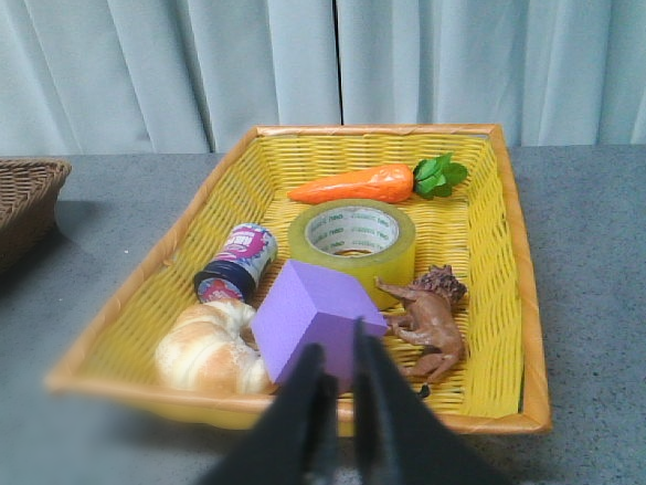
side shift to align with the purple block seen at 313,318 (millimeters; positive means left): +16
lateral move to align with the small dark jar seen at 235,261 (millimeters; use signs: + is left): +85
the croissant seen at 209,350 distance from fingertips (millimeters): 255
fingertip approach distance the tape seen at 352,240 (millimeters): 384
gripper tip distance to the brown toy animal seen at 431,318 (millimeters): 286
